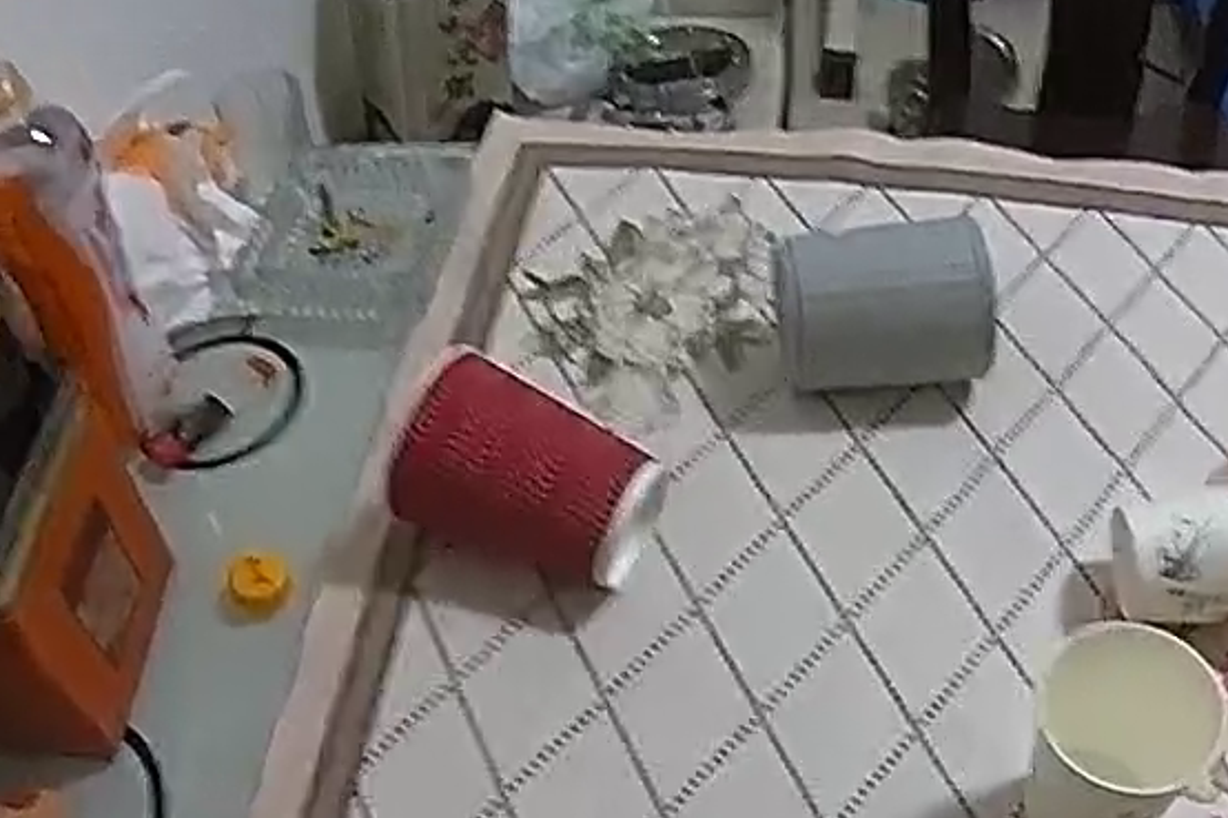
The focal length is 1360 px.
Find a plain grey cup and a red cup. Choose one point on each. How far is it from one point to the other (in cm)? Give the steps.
Plain grey cup: at (870, 300), depth ≈ 64.0 cm
Red cup: at (502, 471), depth ≈ 59.0 cm
Difference across the image ≈ 19.1 cm
Depth difference = 64.0 − 59.0 = 5.0 cm
Straight-line distance = √(difference across the image² + depth difference²) = √(19.1² + 5.0²) = 19.7 cm
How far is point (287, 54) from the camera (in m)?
1.135
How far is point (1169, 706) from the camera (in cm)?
48.8
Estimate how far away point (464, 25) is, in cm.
118.2
